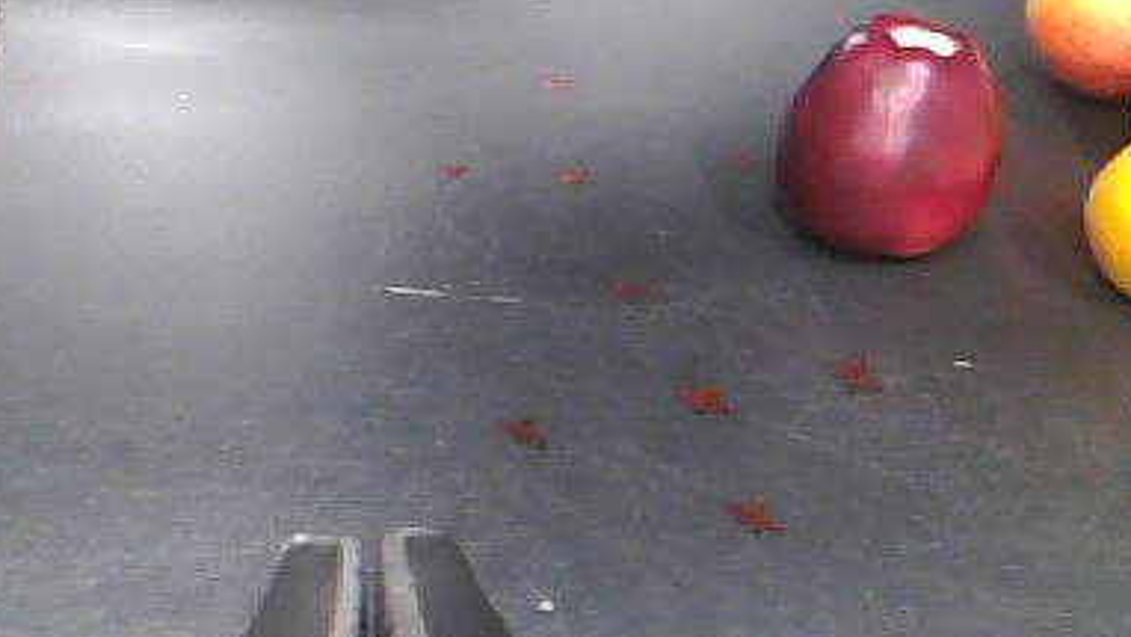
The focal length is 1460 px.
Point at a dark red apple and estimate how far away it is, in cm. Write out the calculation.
Pixel: (889, 149)
Opposite edges: (856, 250), (931, 26)
Apparent size = sqrt((931 - 856)**2 + (250 - 26)**2) = 236 px
Real size ~ 8.5 cm
Distance from the camera = focal length * real size / apparent size = 1460 * 8.5 / 236 = 52.6 cm
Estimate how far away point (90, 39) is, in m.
0.68
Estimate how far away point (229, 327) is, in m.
0.51
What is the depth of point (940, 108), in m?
0.51
